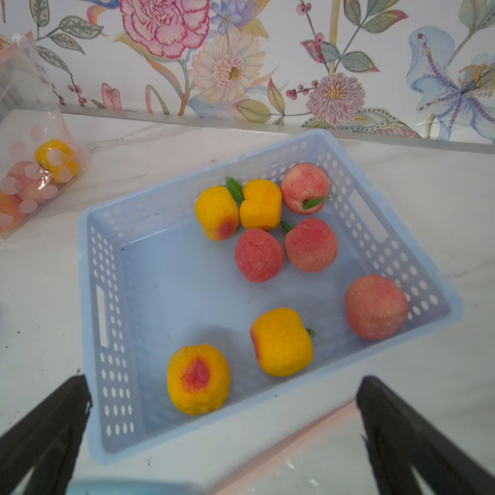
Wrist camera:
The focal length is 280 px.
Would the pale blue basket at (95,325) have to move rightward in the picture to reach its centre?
yes
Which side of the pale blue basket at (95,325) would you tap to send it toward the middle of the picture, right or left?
left
